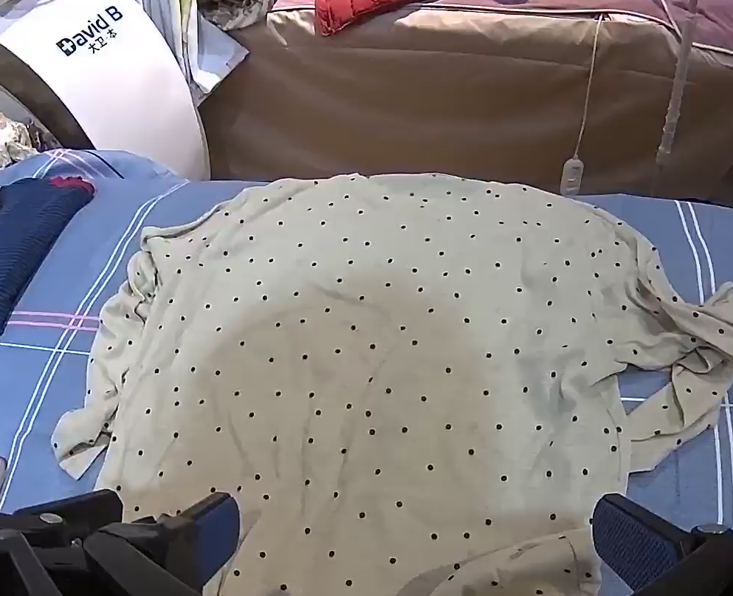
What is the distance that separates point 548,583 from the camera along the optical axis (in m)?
0.289

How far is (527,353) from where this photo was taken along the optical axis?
1.371 ft

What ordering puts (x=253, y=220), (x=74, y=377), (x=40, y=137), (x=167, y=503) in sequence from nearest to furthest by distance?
(x=167, y=503) → (x=74, y=377) → (x=253, y=220) → (x=40, y=137)

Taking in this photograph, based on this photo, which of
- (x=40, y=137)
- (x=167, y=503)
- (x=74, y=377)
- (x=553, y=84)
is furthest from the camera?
(x=553, y=84)

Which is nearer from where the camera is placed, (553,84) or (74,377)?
(74,377)

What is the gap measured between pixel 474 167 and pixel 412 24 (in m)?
0.365

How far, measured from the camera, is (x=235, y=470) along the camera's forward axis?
40.3cm

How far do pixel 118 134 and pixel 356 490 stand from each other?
2.679ft

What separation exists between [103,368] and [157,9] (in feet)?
2.889

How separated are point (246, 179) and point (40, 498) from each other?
111.5 cm

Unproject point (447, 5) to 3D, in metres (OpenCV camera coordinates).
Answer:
(0.148, -0.596, 0.993)

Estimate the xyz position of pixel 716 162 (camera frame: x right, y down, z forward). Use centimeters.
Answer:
(79.4, -34.0, 106.4)

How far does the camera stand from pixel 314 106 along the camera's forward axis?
3.937 ft

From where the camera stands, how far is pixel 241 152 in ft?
4.405

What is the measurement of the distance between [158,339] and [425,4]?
2.893 ft

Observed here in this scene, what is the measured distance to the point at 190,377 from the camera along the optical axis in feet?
1.513

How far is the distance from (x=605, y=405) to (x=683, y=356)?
0.086 metres

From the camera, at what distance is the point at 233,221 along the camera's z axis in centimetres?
55.1

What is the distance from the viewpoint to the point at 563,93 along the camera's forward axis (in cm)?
102.4

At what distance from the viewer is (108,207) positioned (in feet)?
2.117

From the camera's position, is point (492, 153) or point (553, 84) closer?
point (553, 84)

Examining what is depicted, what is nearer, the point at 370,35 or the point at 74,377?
the point at 74,377

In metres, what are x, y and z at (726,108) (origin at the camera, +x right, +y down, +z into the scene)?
(0.743, -0.431, 0.938)
